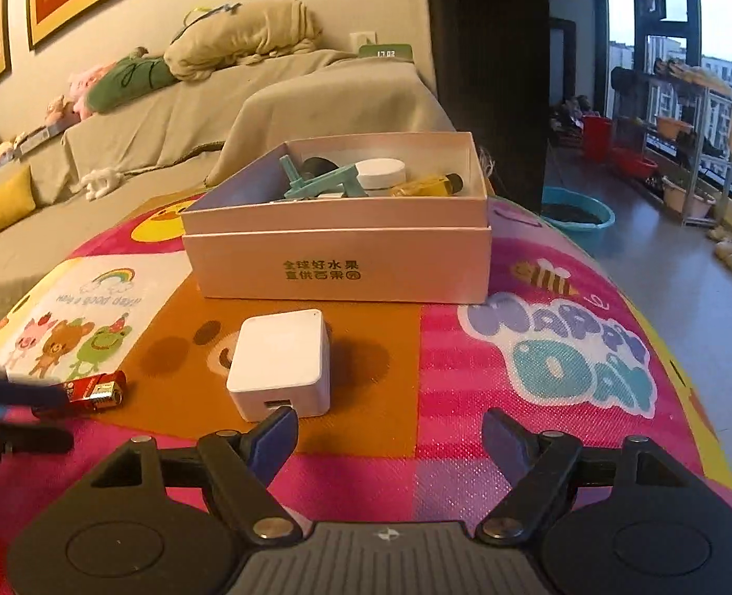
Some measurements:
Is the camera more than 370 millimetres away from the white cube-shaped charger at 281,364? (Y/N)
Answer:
N
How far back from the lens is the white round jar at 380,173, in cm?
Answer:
~33.8 centimetres
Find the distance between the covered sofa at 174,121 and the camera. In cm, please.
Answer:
~104.5 centimetres
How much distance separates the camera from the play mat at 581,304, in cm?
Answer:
~23.1 centimetres
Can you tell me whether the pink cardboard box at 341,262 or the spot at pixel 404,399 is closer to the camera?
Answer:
The spot at pixel 404,399
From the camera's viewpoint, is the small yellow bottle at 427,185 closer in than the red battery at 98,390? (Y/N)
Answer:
N
